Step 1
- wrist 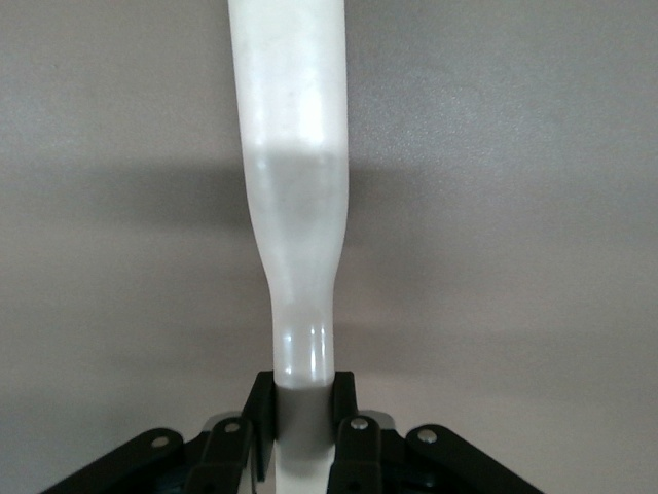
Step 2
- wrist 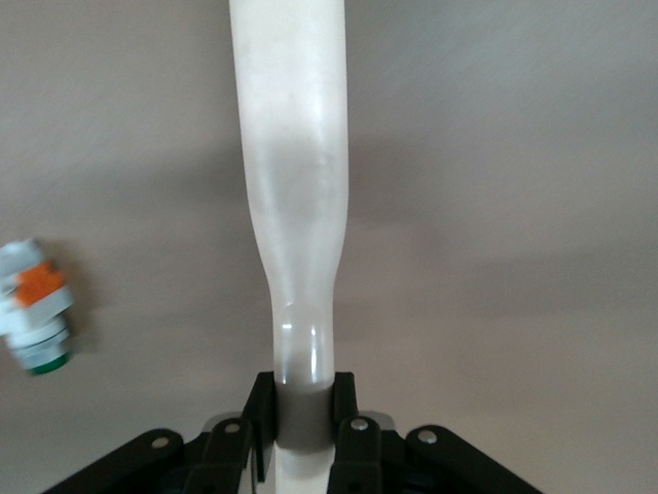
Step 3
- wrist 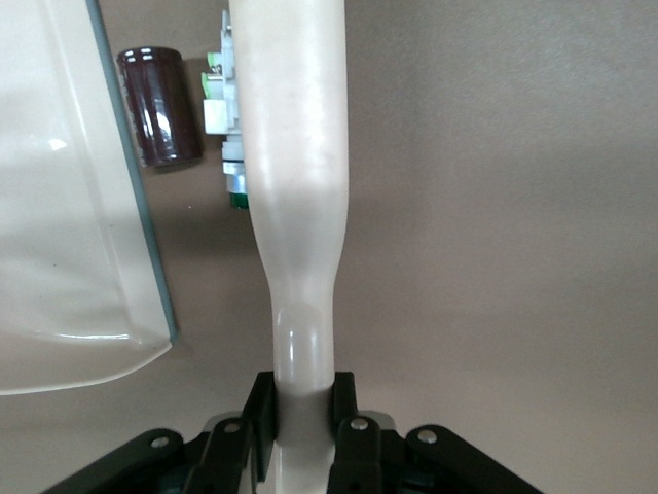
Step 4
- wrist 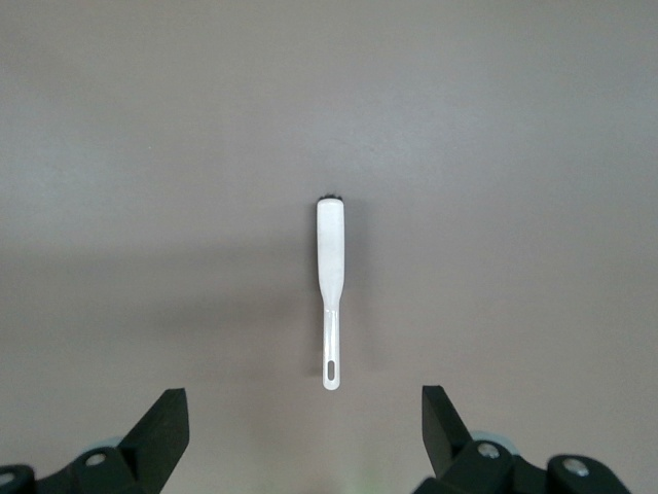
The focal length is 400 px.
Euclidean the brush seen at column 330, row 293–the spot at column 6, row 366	21.9 in.
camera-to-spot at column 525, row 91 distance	22.9 in.
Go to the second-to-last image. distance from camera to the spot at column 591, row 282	7.6 in.
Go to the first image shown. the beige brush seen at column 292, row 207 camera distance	5.2 in.
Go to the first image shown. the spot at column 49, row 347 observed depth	8.5 in.
